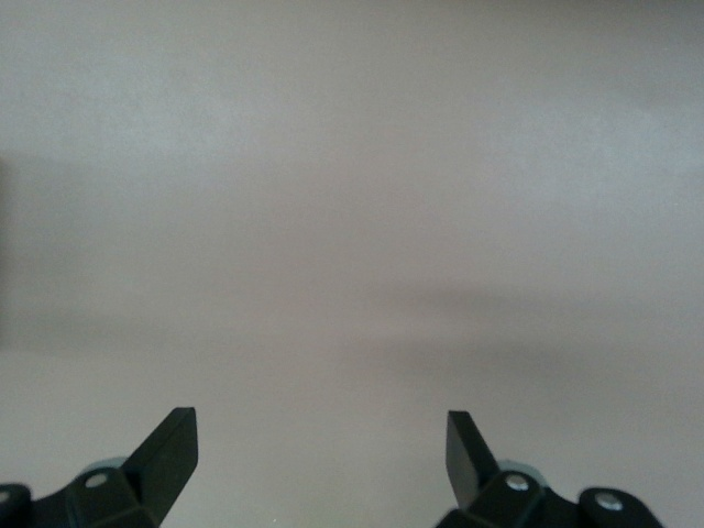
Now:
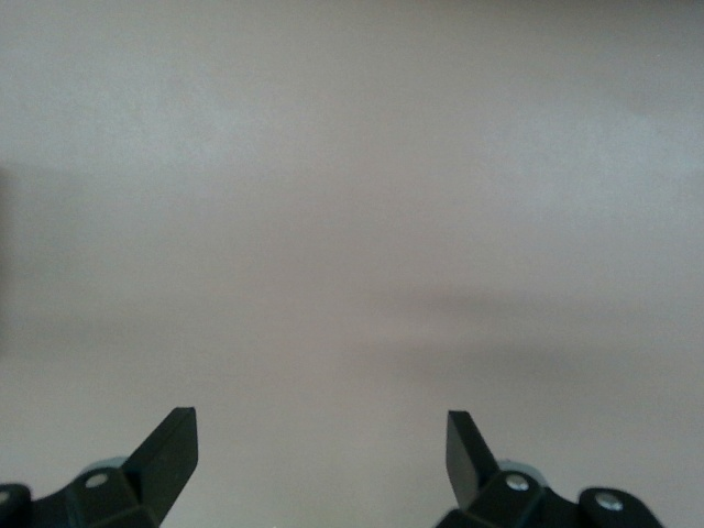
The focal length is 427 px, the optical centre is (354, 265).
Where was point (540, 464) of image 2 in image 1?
[541, 461]
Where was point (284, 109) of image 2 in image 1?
[286, 100]
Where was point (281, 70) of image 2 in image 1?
[283, 61]
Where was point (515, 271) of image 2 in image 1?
[518, 266]
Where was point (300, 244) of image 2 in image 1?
[302, 237]
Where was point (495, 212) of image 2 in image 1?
[498, 207]
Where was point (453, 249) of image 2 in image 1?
[456, 243]
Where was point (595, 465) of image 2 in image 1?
[597, 463]
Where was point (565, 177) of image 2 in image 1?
[570, 172]
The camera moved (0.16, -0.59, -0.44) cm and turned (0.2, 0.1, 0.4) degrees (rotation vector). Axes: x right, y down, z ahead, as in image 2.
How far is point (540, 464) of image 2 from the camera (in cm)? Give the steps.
Match in image 1: (541, 461)
Lens distortion: small
Without the rotation = (541, 461) rotated by (-0.2, -0.1, -0.4) degrees = (542, 461)
Shift in y = 461 − 464 = -3 px, too small to triangulate
Depth ≈ 59.4 cm
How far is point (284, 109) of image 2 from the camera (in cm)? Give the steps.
Match in image 1: (286, 100)
Lens distortion: small
Without the rotation = (286, 100) rotated by (-0.2, -0.1, -0.4) degrees = (284, 102)
Shift in y = 102 − 109 = -7 px, too small to triangulate
Depth ≈ 51.3 cm
